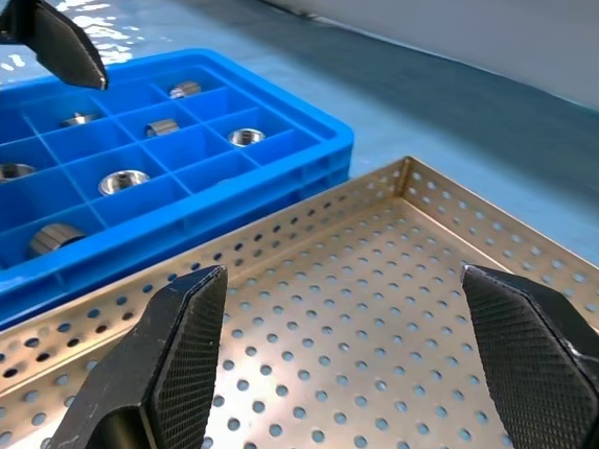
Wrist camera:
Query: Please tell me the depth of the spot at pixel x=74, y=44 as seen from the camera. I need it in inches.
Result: The depth is 7.5 in.
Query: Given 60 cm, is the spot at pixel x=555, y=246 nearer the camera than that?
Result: Yes.
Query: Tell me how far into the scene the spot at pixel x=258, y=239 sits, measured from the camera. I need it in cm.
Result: That's 26.5 cm.
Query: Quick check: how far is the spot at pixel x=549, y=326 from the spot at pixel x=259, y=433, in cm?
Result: Around 16.0 cm, point to point.
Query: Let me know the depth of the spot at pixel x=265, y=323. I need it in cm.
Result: I'd estimate 23.9 cm.
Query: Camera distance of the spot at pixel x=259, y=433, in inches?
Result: 7.6 in.
